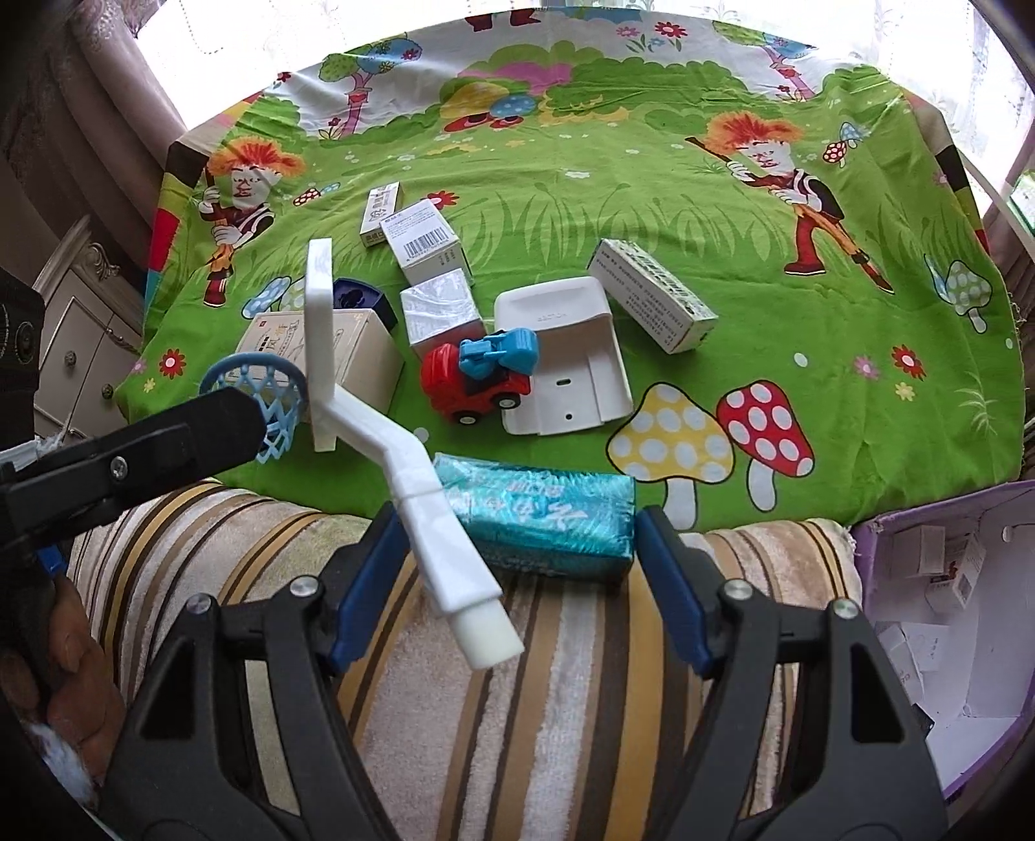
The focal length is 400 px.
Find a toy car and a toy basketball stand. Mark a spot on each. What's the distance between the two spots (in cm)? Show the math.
Toy car: pixel (458, 395), depth ~ 18.8 cm
Toy basketball stand: pixel (465, 591), depth ~ 7.0 cm
Difference in the image plane ~ 4.4 cm
Depth difference = 18.8 - 7.0 = 11.8 cm
Total distance = sqrt(difference in the image plane**2 + depth difference**2) = sqrt(4.4**2 + 11.8**2) = 12.6 cm
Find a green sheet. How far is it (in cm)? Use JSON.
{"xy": [853, 287], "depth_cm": 21.5}
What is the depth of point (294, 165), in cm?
37.6
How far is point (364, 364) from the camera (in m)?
0.190
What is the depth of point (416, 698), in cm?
8.8
